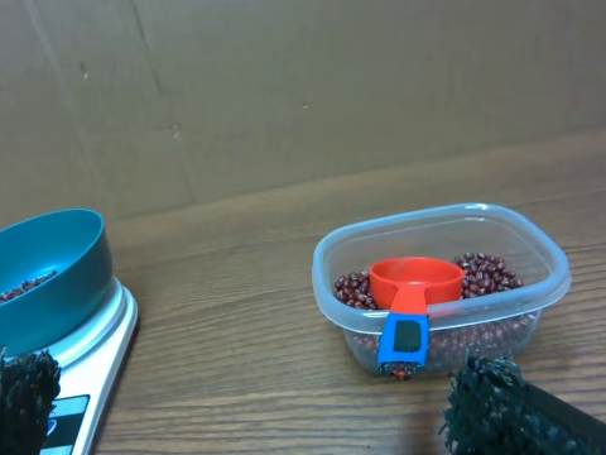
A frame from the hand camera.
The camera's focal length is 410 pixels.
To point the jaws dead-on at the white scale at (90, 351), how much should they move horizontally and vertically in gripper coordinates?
Left: 147 mm / down: 173 mm
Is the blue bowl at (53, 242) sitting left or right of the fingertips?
Left
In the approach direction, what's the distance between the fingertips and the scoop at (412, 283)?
Around 162 mm
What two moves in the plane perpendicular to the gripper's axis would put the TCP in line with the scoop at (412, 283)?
Right: 101 mm / down: 78 mm
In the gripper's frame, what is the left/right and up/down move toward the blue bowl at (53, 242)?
Left: 227 mm / down: 130 mm
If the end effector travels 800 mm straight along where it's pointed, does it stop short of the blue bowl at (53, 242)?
Nope
